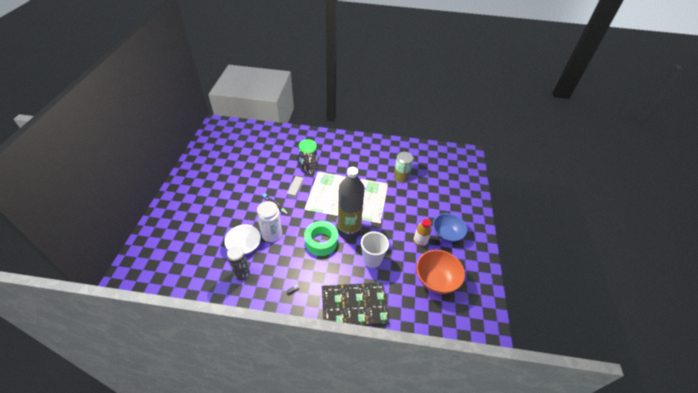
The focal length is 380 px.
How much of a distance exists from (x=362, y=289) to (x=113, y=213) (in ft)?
2.829

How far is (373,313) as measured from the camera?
118.5cm

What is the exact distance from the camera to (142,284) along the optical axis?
1237 millimetres

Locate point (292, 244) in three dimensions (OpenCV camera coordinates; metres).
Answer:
(-0.203, 0.172, 1.362)

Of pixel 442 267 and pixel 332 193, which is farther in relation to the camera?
pixel 332 193

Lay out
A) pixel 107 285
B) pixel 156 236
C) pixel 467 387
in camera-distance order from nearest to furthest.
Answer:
pixel 467 387 → pixel 107 285 → pixel 156 236

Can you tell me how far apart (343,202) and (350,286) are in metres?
0.277

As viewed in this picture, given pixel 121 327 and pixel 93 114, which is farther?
pixel 93 114

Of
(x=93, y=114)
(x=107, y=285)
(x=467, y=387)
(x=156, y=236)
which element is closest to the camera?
(x=467, y=387)

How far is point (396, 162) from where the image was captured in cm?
152.5

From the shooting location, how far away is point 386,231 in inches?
55.77

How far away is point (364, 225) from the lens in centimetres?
143.0

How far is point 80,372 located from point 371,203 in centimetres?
174.1

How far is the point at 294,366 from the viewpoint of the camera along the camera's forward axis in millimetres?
901

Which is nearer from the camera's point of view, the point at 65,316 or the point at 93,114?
the point at 65,316

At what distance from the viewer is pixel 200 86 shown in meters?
1.735

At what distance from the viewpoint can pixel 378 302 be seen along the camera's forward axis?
1212mm

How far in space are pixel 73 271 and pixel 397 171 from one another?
3.750ft

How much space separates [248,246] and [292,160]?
0.469m

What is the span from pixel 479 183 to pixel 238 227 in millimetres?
990

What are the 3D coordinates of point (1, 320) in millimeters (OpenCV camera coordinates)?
(-1908, 683, 2084)

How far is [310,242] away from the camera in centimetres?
131.1

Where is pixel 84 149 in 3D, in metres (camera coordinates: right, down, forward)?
(-0.766, -0.137, 1.098)
